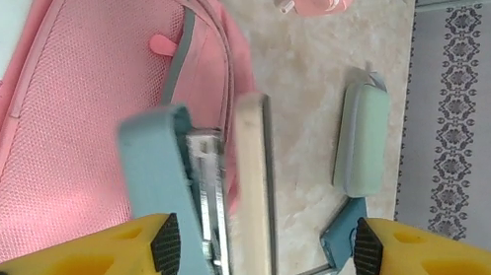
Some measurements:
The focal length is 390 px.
If a sheet slid horizontally across the camera's lens and covered the teal book at pixel (168,179) before the cream book at pixel (250,189), which side did it come in from, right or left?
=> left
A robot computes the horizontal offset from the cream book at pixel (250,189) to the teal book at pixel (168,179) in image pixels, with x increasing rightward. Is that offset negative or positive?
=> negative
